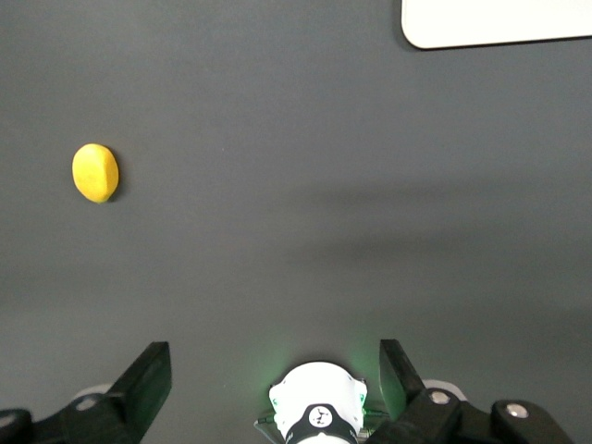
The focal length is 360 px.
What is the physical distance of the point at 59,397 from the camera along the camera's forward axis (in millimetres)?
694

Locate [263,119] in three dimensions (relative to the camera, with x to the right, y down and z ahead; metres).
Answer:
(-0.051, -0.153, 0.513)

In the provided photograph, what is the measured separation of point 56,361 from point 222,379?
0.310m

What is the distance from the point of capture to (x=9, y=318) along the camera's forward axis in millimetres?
637

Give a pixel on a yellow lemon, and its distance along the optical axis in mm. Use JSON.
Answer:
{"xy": [95, 172], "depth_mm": 525}

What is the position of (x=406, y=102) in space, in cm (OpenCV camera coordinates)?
(15.1, -17.5, 50.1)

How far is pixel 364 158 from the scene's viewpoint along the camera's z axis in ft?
1.739

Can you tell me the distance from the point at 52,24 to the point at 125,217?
0.276 m

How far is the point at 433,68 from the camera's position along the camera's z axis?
19.11 inches

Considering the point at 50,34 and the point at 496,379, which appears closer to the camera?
the point at 50,34

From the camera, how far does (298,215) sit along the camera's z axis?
56.5 centimetres

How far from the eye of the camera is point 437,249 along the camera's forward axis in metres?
0.580

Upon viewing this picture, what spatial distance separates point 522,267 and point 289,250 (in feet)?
1.267

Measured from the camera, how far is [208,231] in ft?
1.894

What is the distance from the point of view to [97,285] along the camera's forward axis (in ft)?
2.006

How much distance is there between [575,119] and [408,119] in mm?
236
